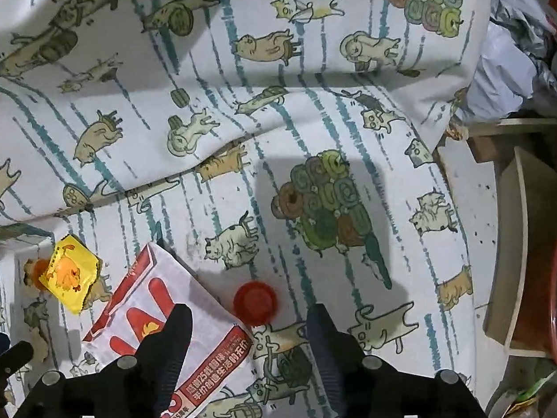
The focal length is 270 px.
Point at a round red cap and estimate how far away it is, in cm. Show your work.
Pixel: (256, 299)
Edges: (240, 288), (271, 319)
Apparent size = √((271 - 240)² + (319 - 288)²) = 44 px
Physical size ≈ 2.9 cm
Distance from the camera = focal length · physical size / apparent size = 270 · 2.9 / 44 = 17.8 cm
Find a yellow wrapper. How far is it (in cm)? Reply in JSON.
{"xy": [69, 276], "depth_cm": 20.8}
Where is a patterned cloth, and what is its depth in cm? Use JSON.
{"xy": [288, 86], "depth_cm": 18.6}
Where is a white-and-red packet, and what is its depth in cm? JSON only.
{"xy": [138, 309], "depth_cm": 19.6}
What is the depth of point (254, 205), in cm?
19.9
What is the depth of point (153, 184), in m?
0.22
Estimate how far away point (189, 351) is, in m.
0.18
